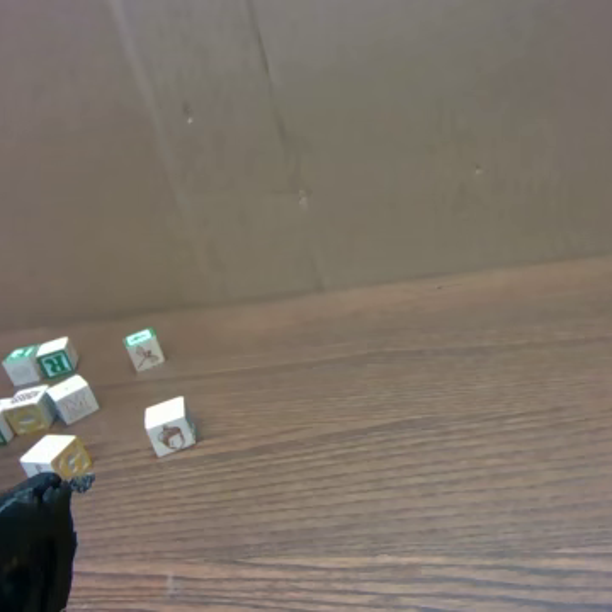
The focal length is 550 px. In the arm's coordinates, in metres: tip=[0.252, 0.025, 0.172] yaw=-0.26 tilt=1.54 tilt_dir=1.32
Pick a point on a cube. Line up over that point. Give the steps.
Cube: pixel (172, 432)
Where the gripper would land: below the picture
Error right in the picture ≈ -0.185 m
Error up in the picture ≈ 0.262 m
Picture right, in the arm's axes = (cos(yaw), sin(yaw)) = (cos(-0.26), sin(-0.26)) = (0.966, -0.257)
Picture up, in the arm's axes = (-sin(yaw), cos(yaw)) = (0.257, 0.966)
Move = error right · picture right + error up · picture up = -0.185 · (0.966, -0.257) + 0.262 · (0.257, 0.966) = (-0.111, 0.301) m
Goal = tip + move = (0.252, 0.025) + (-0.111, 0.301) = (0.141, 0.326) m
Length of the move = √((-0.111)² + 0.301²) = 0.321 m
Lined up already (within 0.02 m)? 0.321 ≥ 0.02, so no
